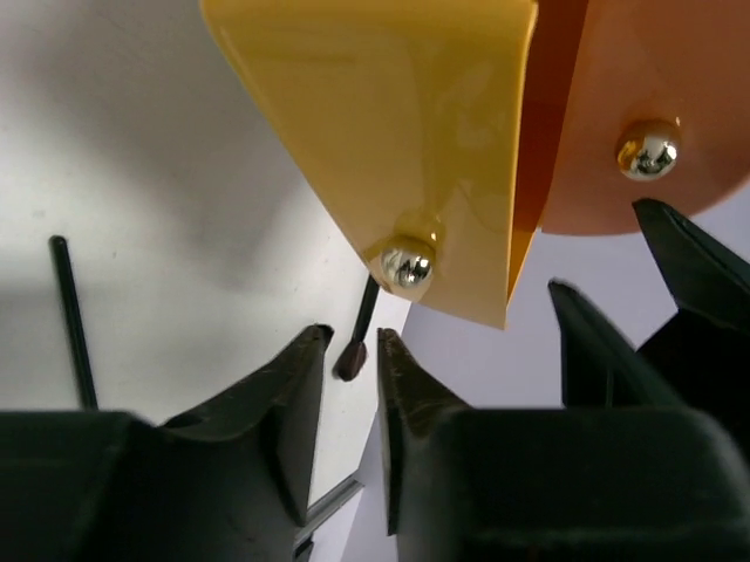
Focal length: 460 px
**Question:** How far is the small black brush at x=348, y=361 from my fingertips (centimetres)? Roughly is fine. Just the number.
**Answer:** 38

